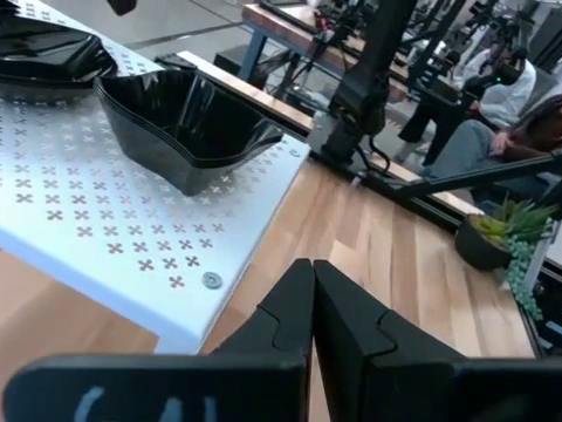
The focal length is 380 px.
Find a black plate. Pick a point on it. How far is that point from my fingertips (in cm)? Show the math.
Where the fingertips would meet: pixel (317, 280), depth ≈ 11.0 cm
Black plate: pixel (190, 130), depth ≈ 27.2 cm
Ahead = object depth − fingertip depth = 27.2 − 11.0 = 16.2 cm
Right of the fingertips ≈ -7.6 cm
Down from the fingertips ≈ -7.9 cm
Total distance = √(ahead² + right² + down²) = √(16.2² + (-7.6)² + (-7.9)²) = 19.6 cm
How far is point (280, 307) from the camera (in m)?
0.074
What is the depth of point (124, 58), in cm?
34.0
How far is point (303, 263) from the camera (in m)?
0.103
